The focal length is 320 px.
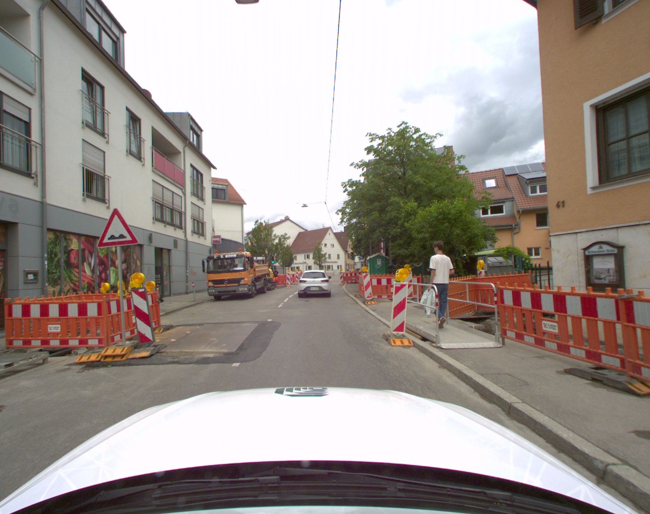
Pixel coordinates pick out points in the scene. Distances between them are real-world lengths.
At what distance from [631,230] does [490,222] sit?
996 inches

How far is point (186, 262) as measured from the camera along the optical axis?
20658 mm

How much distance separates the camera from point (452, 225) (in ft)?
48.3

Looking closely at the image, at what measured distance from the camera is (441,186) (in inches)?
640

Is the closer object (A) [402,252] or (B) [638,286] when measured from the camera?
(B) [638,286]

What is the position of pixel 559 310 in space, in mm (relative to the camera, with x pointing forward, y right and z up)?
(4810, 3255, -744)

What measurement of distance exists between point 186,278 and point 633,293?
2063 cm

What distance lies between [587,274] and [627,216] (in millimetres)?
1096

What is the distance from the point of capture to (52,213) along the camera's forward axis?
9.95m

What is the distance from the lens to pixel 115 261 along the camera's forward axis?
43.9 feet

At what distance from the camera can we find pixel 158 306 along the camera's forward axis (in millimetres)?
8104

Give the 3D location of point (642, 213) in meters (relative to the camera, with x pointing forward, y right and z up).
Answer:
(5.51, 4.91, 0.66)

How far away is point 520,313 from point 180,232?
18.8 metres

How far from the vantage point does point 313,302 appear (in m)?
14.3

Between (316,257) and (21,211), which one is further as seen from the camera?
(316,257)

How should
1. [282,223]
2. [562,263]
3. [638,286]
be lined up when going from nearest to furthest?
[638,286] < [562,263] < [282,223]

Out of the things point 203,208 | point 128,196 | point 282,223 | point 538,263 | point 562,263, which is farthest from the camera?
point 282,223

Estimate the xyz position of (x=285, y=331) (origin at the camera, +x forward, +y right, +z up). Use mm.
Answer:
(7696, -999, -1793)

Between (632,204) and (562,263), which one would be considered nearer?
(632,204)

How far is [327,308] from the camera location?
12.1m

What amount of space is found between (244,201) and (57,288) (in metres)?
32.9

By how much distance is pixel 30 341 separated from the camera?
592cm

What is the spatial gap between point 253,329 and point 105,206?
31.3 ft
